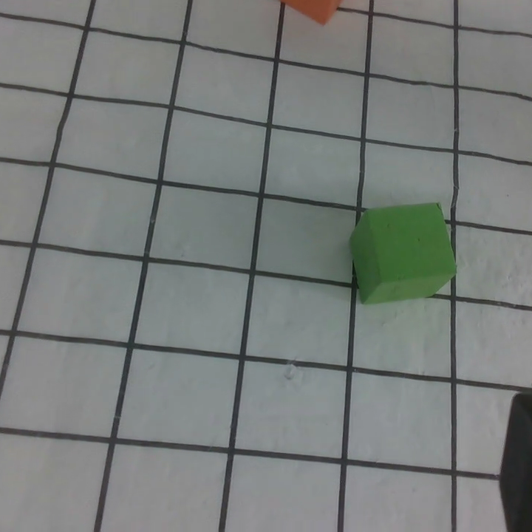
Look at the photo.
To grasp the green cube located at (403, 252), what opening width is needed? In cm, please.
4.5
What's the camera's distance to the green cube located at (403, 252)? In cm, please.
28.1
